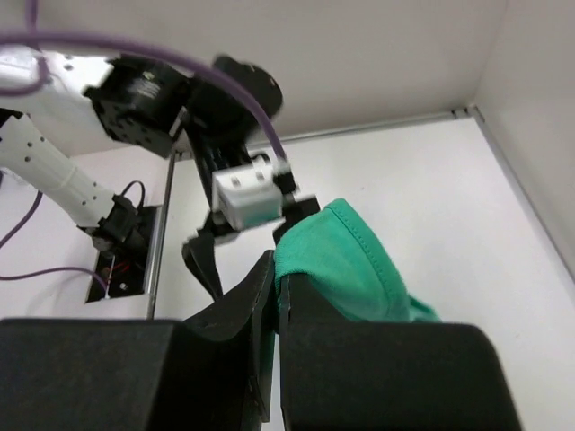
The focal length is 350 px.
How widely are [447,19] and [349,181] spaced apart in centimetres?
36.2

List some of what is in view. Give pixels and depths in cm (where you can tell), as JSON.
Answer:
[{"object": "green shirt", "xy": [350, 260], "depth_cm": 12.8}, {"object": "white desk", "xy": [431, 197], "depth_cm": 69.9}, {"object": "purple cable", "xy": [230, 86]}]

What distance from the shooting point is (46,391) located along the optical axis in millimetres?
30

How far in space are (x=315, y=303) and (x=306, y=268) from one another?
2.9cm

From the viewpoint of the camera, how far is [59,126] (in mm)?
809

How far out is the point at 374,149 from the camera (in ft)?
2.574

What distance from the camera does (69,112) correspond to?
1.106 feet

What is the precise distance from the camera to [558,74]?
55.7 centimetres

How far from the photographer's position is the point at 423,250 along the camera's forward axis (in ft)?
2.100

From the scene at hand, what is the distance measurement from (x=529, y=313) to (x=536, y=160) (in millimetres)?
282

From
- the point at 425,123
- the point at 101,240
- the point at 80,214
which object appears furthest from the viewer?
the point at 425,123

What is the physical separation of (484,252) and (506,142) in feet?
0.873

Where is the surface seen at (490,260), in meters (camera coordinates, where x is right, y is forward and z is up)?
(0.343, 0.615, -0.084)

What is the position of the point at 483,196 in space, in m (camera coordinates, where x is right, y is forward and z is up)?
(0.369, 0.687, 0.033)

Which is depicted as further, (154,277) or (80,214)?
(154,277)

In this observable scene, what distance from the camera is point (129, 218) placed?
62.2cm

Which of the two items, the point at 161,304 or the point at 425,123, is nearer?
the point at 161,304

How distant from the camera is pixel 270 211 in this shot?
0.916 feet
